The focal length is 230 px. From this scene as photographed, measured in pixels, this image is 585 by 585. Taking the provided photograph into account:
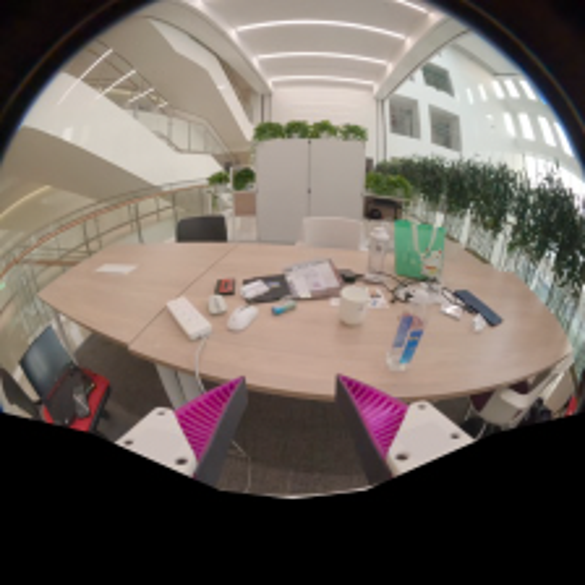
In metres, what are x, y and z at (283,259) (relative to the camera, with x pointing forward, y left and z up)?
(1.165, 0.054, 0.161)

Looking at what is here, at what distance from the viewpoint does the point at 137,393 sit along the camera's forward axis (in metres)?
1.40

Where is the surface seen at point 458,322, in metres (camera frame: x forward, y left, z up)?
(0.666, -0.600, -0.114)

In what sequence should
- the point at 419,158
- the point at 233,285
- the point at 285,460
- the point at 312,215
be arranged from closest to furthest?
1. the point at 233,285
2. the point at 285,460
3. the point at 312,215
4. the point at 419,158

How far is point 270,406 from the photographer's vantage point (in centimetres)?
147.5

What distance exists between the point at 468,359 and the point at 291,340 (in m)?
0.54

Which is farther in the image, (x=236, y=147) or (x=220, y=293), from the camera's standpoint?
(x=236, y=147)

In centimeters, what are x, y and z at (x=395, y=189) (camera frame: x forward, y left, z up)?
(285.4, -148.4, 148.7)

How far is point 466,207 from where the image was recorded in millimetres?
2606

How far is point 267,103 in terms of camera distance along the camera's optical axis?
6.07 meters

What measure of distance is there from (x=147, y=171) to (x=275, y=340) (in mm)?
4229

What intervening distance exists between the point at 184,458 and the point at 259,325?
0.62 meters

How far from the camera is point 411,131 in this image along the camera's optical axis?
511.3cm

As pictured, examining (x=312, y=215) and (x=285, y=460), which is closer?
(x=285, y=460)

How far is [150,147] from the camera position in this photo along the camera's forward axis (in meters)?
2.90

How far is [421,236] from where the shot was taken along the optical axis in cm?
89.1

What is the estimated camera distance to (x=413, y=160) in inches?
149.49

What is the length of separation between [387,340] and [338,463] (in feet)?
3.32

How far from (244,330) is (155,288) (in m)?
0.54

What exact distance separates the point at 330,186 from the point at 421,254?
2416 mm

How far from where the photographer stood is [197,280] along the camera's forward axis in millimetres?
943

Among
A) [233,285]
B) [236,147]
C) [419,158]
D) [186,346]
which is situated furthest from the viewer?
[236,147]

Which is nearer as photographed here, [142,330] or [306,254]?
[142,330]
